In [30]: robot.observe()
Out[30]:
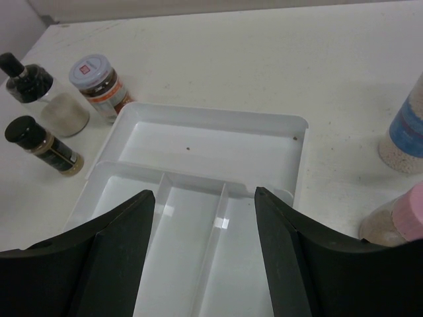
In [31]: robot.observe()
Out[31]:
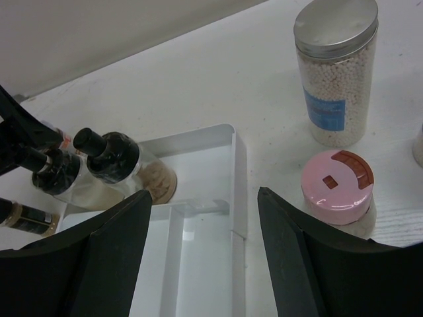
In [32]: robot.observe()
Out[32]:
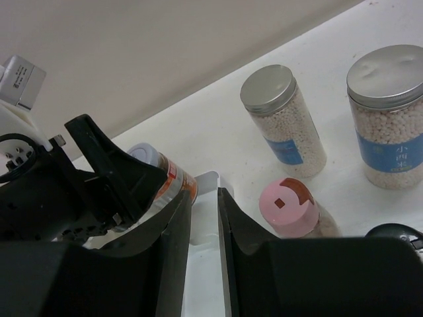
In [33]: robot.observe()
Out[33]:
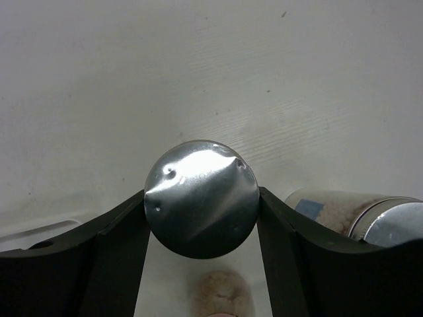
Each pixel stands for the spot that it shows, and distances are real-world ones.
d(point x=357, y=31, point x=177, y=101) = 8 inches
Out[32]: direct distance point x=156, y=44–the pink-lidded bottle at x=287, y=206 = 19 inches
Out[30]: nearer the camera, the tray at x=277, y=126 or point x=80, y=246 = point x=80, y=246
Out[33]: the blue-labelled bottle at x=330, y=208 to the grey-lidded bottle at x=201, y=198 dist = 4 inches
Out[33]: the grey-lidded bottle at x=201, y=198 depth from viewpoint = 5 inches
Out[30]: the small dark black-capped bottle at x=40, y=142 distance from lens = 13 inches
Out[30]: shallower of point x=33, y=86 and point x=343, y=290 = point x=343, y=290
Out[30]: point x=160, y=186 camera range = 13 inches
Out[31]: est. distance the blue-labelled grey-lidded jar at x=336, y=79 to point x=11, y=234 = 23 inches
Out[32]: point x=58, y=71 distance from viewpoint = 24 inches
